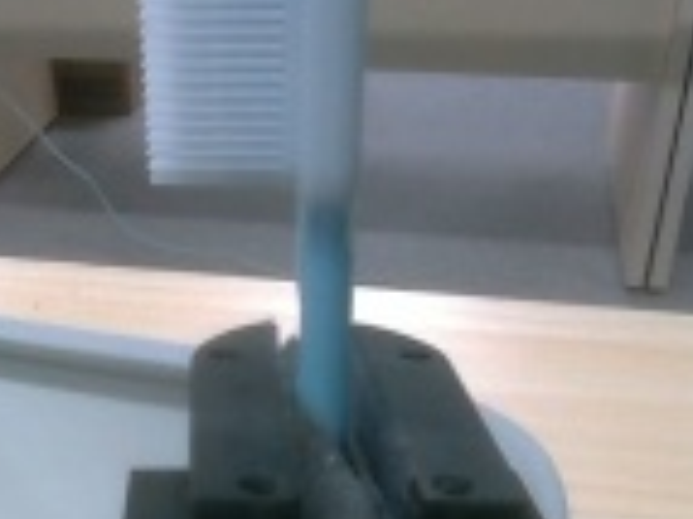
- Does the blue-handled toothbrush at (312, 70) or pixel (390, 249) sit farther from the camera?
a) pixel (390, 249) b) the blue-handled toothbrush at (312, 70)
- a
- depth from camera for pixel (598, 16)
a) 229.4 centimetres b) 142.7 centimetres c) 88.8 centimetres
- b
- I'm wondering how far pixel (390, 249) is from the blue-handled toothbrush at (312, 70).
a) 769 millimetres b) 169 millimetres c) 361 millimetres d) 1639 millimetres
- d
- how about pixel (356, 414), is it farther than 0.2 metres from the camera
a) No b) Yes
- a
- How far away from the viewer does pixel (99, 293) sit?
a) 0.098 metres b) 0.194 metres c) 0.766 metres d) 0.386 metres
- d
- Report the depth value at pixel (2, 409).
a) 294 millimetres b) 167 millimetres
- b
